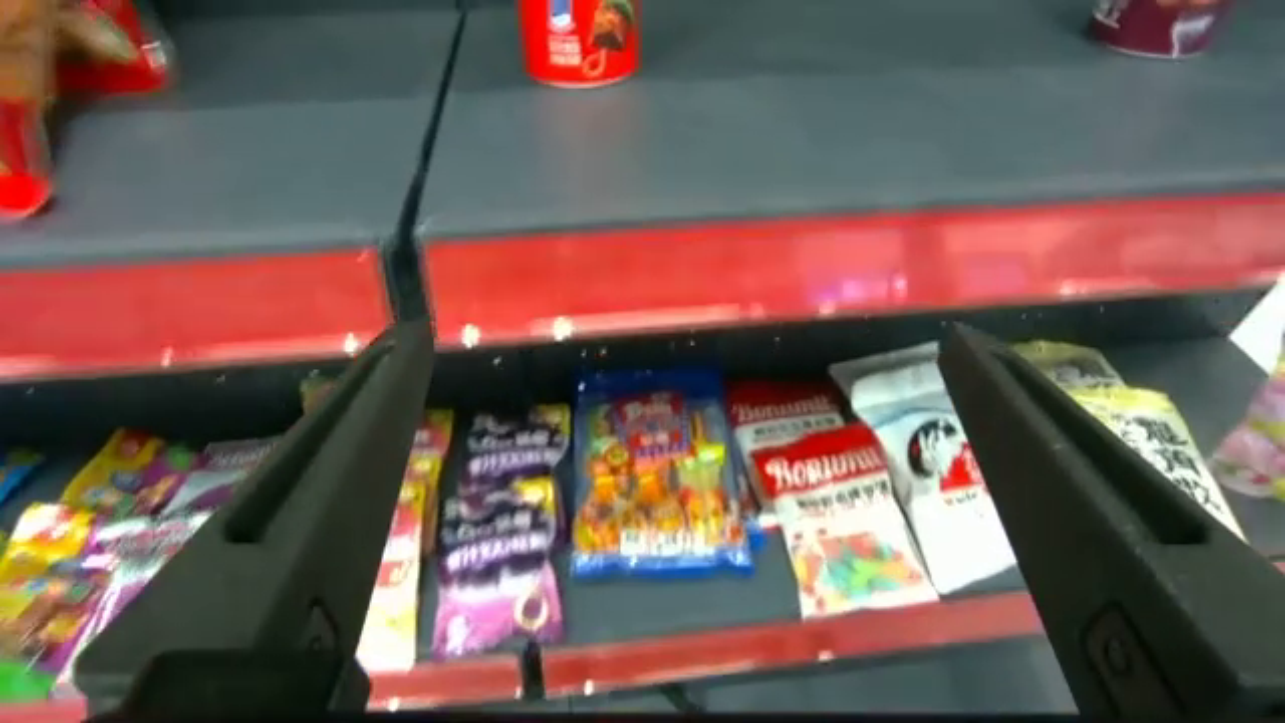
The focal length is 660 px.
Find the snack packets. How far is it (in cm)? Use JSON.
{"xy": [643, 483], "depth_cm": 61.8}
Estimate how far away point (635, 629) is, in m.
0.55
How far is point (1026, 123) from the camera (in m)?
0.32
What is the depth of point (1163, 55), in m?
0.38
